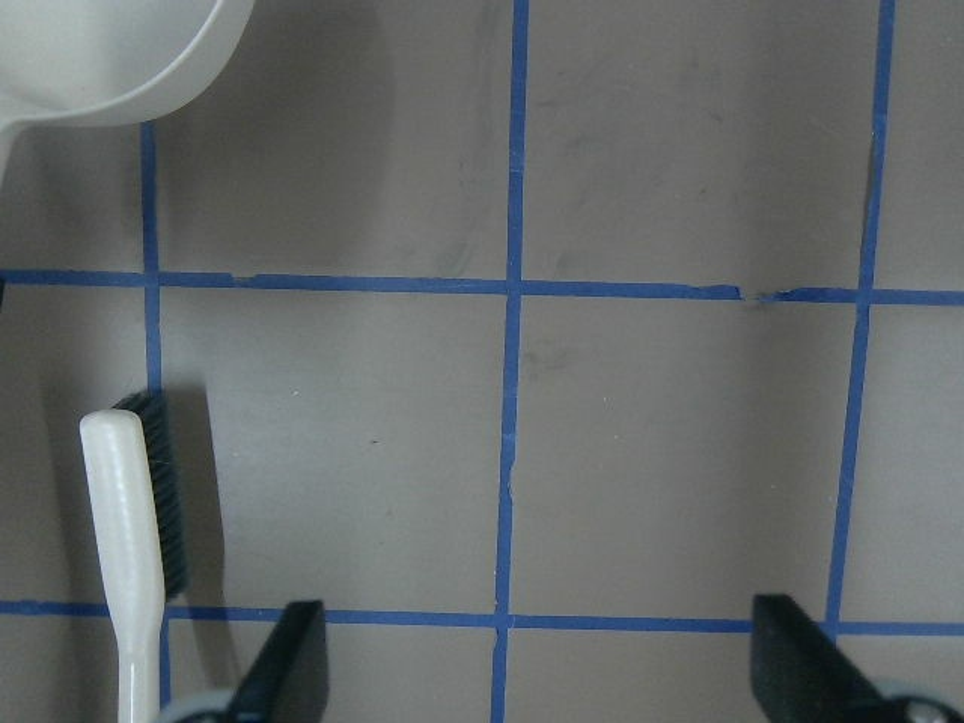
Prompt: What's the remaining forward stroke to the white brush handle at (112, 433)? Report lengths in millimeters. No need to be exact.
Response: 266 mm.

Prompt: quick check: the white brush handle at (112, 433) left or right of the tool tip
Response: Left.

